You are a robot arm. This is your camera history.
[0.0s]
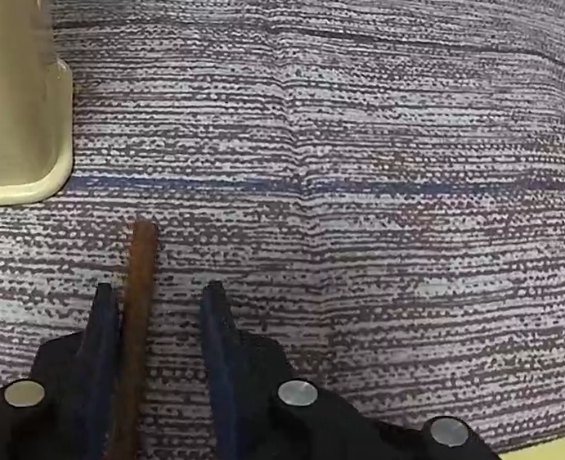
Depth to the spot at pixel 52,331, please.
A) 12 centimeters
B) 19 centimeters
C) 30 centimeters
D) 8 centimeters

A) 12 centimeters

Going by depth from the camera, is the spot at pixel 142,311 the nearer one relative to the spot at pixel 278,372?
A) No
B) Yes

A) No

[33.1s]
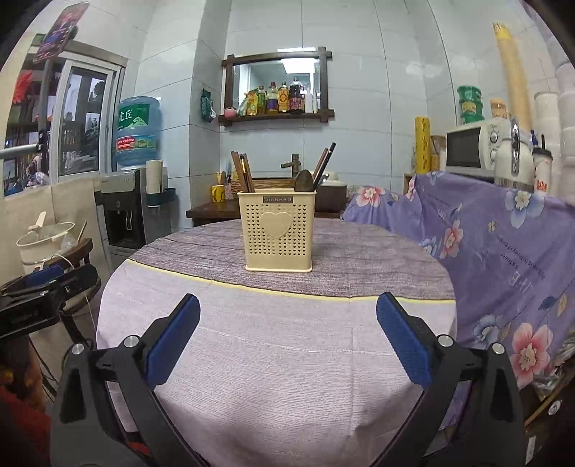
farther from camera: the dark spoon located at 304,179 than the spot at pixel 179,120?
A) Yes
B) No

B) No

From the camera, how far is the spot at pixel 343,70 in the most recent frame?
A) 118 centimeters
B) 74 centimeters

A) 118 centimeters

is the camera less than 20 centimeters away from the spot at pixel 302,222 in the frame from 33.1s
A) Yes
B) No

B) No

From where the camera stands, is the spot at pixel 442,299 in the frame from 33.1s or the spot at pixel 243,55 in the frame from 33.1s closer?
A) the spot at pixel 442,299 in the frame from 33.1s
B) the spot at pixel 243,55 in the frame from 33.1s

A) the spot at pixel 442,299 in the frame from 33.1s

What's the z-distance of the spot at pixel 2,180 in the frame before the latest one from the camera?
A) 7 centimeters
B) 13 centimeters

B) 13 centimeters

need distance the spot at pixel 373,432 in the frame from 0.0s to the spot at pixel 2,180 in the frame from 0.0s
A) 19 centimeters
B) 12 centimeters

B) 12 centimeters

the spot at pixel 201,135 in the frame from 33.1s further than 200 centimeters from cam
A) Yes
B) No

B) No

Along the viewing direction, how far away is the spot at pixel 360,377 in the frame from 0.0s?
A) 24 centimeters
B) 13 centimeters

B) 13 centimeters

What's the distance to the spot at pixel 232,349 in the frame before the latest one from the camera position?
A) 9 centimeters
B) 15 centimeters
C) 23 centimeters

A) 9 centimeters

